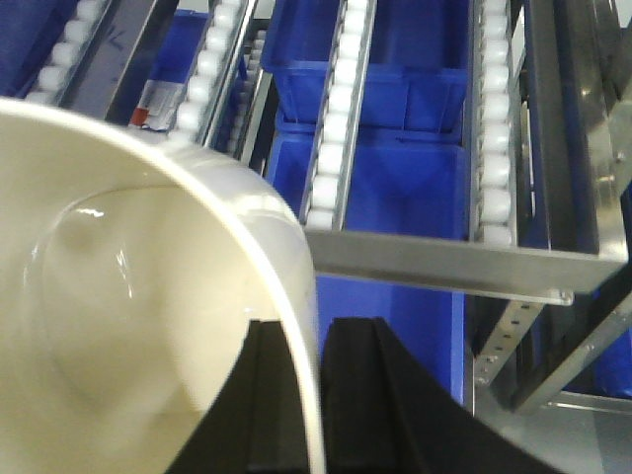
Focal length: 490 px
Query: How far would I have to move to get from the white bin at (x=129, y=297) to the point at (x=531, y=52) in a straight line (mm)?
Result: Around 478 millimetres
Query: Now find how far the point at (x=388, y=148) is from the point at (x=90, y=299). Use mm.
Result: Around 795 millimetres
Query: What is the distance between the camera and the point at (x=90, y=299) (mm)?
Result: Around 176 millimetres
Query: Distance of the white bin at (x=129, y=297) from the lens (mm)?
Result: Around 181 millimetres
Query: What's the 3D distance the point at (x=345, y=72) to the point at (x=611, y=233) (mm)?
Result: Around 289 millimetres
